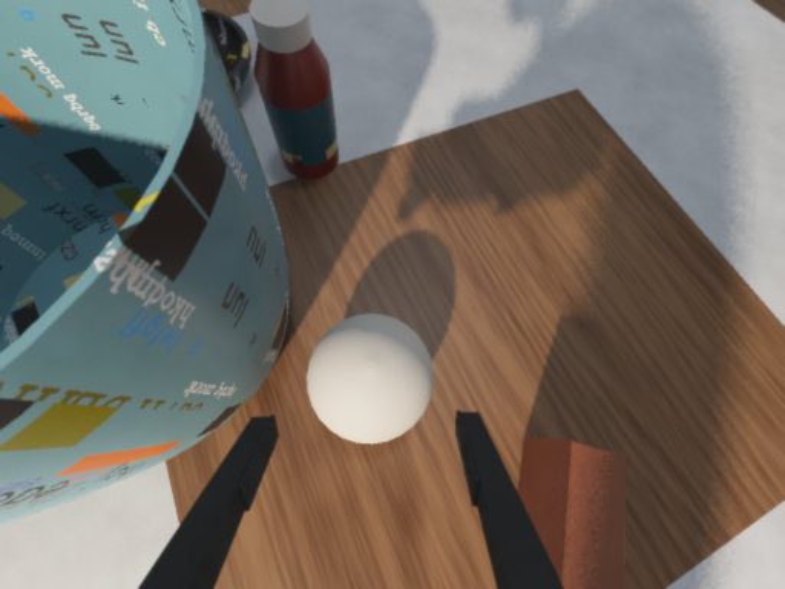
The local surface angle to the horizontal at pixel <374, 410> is 35 degrees.
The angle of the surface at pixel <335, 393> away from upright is 53 degrees.
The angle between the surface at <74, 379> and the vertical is 0 degrees.
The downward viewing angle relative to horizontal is 69 degrees.
